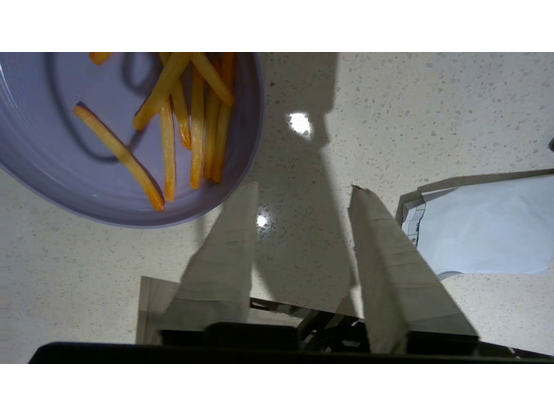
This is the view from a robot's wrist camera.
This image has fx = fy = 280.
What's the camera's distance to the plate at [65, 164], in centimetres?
22.0
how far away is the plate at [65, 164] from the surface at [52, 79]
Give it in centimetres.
6.2
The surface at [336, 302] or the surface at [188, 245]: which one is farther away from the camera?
surface at [336, 302]
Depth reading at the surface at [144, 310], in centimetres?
32.3
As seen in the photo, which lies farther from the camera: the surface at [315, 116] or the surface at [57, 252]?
surface at [57, 252]
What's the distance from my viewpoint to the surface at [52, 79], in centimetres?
19.4
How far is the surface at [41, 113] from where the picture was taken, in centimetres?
20.2
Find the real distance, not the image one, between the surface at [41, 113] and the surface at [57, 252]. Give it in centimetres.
14.2
